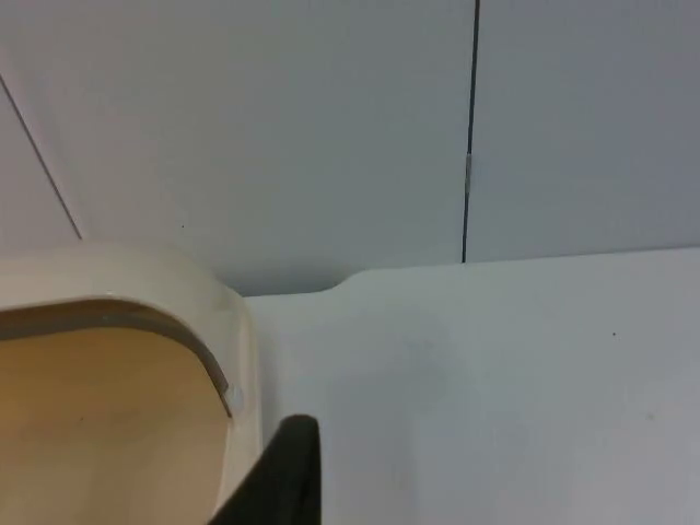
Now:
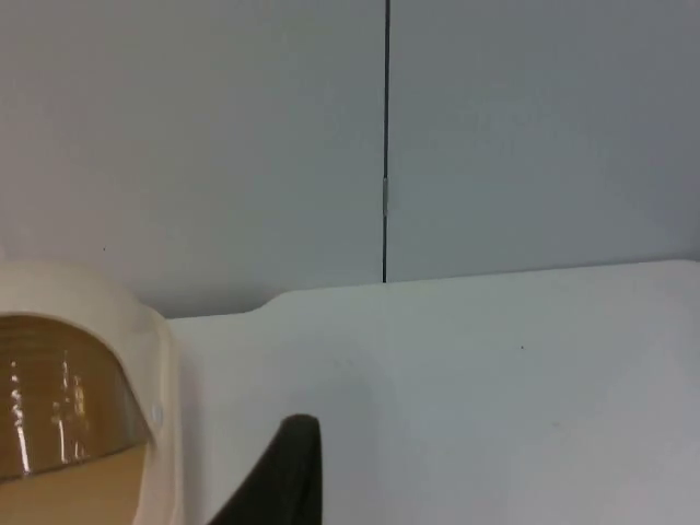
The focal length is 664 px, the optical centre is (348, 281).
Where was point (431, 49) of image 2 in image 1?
[524, 14]
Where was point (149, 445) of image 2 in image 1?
[228, 426]
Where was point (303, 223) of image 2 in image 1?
[381, 200]
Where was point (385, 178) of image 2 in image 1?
[469, 153]
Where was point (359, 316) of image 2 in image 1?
[437, 297]
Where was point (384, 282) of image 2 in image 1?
[463, 262]
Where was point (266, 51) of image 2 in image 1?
[348, 21]
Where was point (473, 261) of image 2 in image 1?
[559, 241]
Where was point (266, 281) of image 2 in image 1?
[341, 259]
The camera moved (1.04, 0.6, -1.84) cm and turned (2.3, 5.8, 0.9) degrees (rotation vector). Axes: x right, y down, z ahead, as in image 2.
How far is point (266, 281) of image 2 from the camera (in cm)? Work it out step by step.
Same point in image 1: (341, 259)
Lens distortion: small
Without the rotation = (341, 259) rotated by (-2.3, -5.8, -0.9) degrees = (273, 286)
Disparity in x = 273 - 266 = 7 px, too small to triangulate
Estimated depth ≈ 73.8 cm
